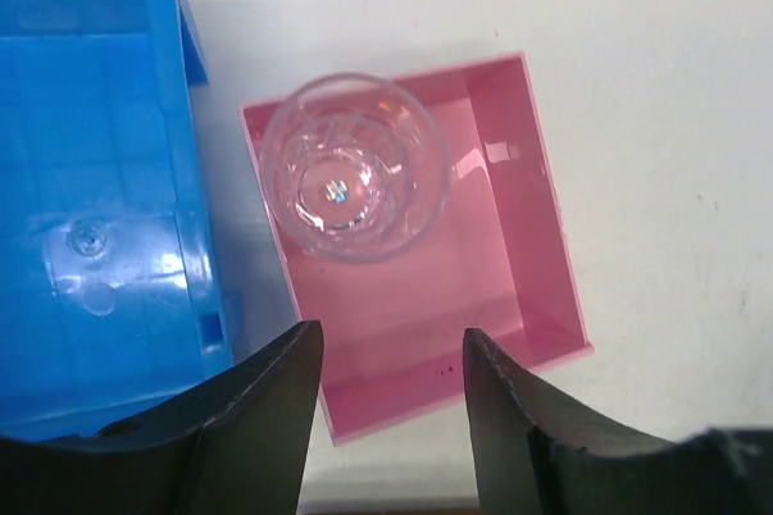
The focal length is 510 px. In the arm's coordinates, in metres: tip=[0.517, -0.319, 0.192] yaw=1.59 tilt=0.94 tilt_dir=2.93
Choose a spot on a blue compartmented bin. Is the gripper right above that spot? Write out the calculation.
Blue compartmented bin: pixel (112, 323)
Spot straight below the gripper: (324, 311)
Gap right in the picture ≈ -0.118 m
Gap up in the picture ≈ -0.007 m
Picture right, in the arm's axes = (cos(yaw), sin(yaw)) = (cos(1.59), sin(1.59)) = (-0.019, 1.000)
Picture up, in the arm's axes = (-sin(yaw), cos(yaw)) = (-1.000, -0.019)
Move = gap right · picture right + gap up · picture up = -0.118 · (-0.019, 1.000) + (-0.007) · (-1.000, -0.019) = (0.009, -0.118) m
Goal = tip + move = (0.517, -0.319) + (0.009, -0.118) = (0.526, -0.437) m
Distance to move = √(0.009² + (-0.118)²) = 0.118 m
Lined up (within 0.02 m)? 0.118 ≥ 0.02, so no
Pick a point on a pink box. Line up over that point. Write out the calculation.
Pink box: pixel (491, 272)
Spot straight below the gripper: (324, 311)
Gap right in the picture ≈ 0.109 m
Gap up in the picture ≈ 0.025 m
Picture right, in the arm's axes = (cos(yaw), sin(yaw)) = (cos(1.59), sin(1.59)) = (-0.019, 1.000)
Picture up, in the arm's axes = (-sin(yaw), cos(yaw)) = (-1.000, -0.019)
Move = gap right · picture right + gap up · picture up = 0.109 · (-0.019, 1.000) + 0.025 · (-1.000, -0.019) = (-0.027, 0.109) m
Goal = tip + move = (0.517, -0.319) + (-0.027, 0.109) = (0.490, -0.210) m
Distance to move = √((-0.027)² + 0.109²) = 0.112 m
Already lined up (within 0.02 m)? 0.112 ≥ 0.02, so no
